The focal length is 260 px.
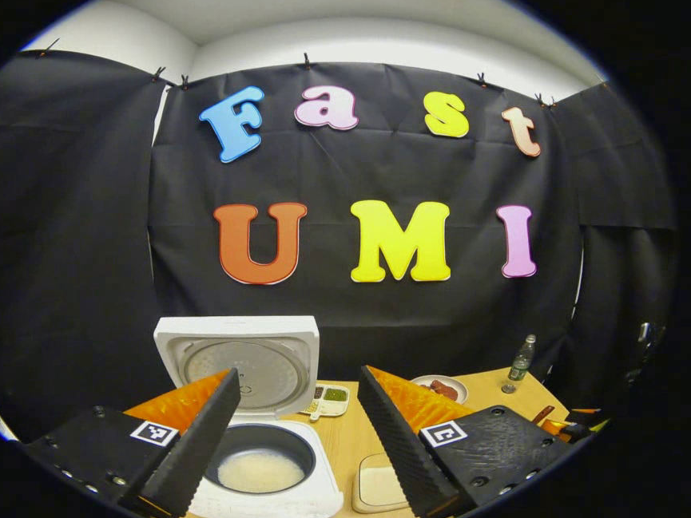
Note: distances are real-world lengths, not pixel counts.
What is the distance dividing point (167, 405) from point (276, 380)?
0.932 feet

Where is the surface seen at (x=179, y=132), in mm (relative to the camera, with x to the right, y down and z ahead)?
(-631, -580, 731)

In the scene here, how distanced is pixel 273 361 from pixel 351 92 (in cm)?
101.6

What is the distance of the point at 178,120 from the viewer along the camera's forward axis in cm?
72.5

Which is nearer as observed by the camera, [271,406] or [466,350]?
[271,406]

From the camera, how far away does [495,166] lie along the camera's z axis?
77.2cm

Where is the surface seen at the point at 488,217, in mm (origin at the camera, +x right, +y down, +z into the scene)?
(513, -165, 794)

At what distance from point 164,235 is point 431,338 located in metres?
1.030

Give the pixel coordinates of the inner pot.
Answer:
[260,469]

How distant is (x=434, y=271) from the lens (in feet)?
2.692

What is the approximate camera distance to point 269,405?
345mm

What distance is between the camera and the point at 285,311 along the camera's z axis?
80.2cm

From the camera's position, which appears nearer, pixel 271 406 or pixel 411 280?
pixel 271 406

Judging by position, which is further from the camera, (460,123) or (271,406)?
(460,123)

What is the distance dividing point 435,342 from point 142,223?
3.709ft

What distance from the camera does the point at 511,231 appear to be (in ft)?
2.522

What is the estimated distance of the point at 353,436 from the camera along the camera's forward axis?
447mm

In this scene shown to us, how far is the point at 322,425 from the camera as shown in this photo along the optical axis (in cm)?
48.7
